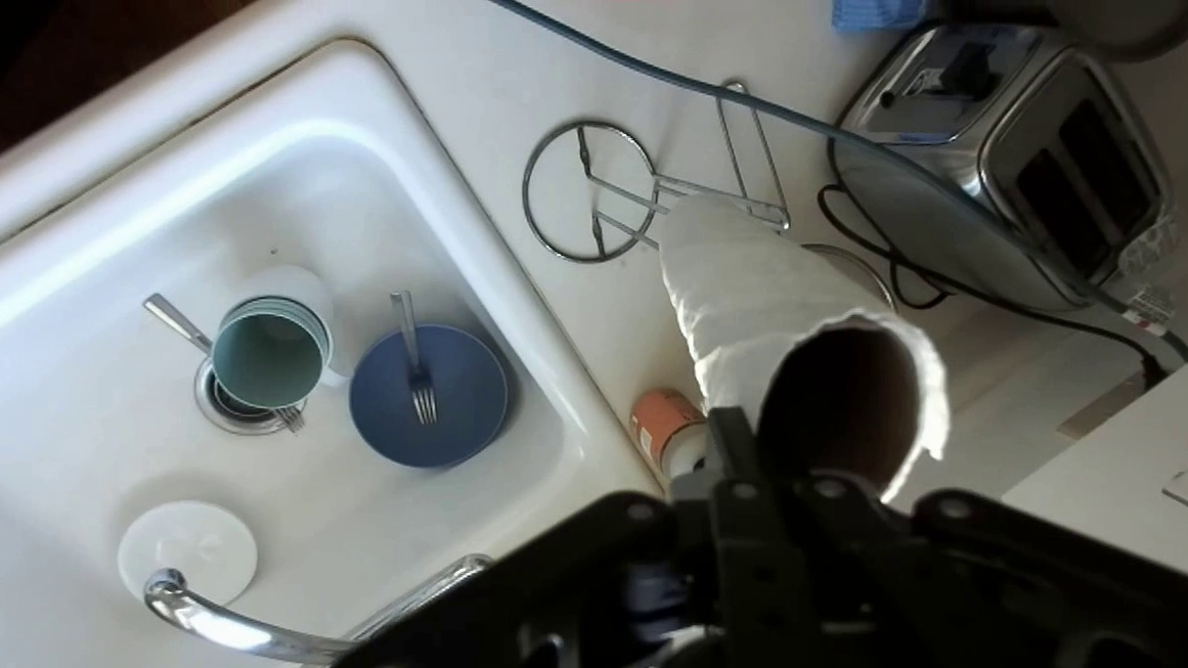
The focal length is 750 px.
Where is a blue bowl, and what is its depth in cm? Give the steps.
Position in the image: (472, 399)
Edge pixels: (349, 396), (508, 396)
Span in the image = 508 - 349 = 159 px
Physical span: about 17.0 cm
Distance = focal length * physical span / span in the image = 750 * 17.0 / 159 = 80.2 cm
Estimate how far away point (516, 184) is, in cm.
66.0
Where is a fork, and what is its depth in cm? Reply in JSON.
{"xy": [414, 360], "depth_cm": 82.8}
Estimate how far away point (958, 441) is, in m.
0.777
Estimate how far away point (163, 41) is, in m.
1.297
